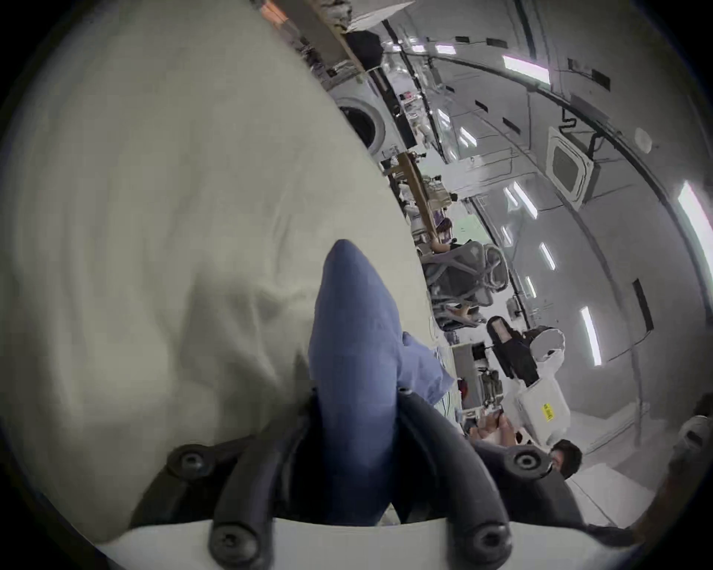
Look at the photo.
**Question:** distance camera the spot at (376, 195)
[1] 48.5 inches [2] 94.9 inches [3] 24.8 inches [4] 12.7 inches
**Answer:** 3

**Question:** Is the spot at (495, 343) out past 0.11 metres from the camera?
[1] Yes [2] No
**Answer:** 1

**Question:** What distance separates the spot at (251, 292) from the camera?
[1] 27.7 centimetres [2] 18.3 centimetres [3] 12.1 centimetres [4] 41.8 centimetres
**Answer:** 3

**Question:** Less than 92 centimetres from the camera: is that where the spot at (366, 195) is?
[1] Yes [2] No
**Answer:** 1

